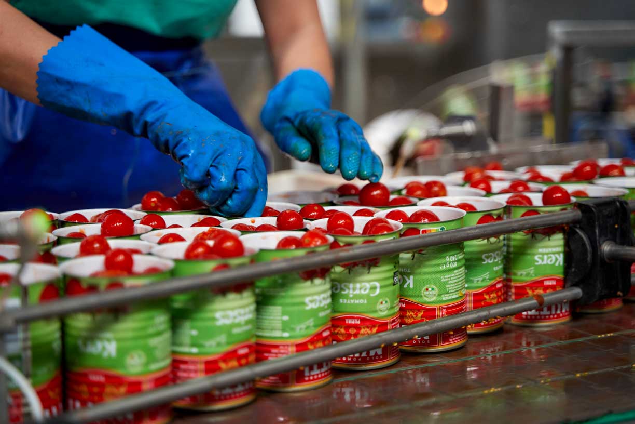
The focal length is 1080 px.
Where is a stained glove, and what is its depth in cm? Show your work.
Position in the image: (155, 119)
Edges: (49, 50), (266, 195)
Span in the image = √((266 - 49)² + (195 - 50)²) = 261 px
Actual span ≈ 23.2 cm
Distance from the camera = focal length × actual span / span in the image = 1080 × 23.2 / 261 = 96.0 cm
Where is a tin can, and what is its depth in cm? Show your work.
Position in the image: (210, 330)
Edges: (187, 241), (221, 409)
Span in the image = √((221 - 187)² + (409 - 241)²) = 171 px
Actual span ≈ 11.6 cm
Distance from the camera = focal length × actual span / span in the image = 1080 × 11.6 / 171 = 73.3 cm
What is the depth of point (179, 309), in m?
0.74
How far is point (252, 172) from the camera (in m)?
0.95
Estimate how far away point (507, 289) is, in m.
0.94
